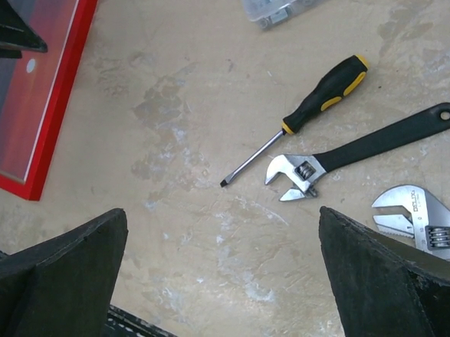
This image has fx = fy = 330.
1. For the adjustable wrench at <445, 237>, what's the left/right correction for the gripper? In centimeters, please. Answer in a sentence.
Taken left-right from the claw, the adjustable wrench at <445, 237> is located 18.6 centimeters right.
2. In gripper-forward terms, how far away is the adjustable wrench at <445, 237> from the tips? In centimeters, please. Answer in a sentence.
Measured along the approach axis, the fingertips are short of the adjustable wrench at <445, 237> by 5.7 centimeters.
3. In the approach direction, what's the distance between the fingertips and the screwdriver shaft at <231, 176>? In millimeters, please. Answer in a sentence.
The fingertips would come level with the screwdriver shaft at <231, 176> after a forward move of 166 millimeters.
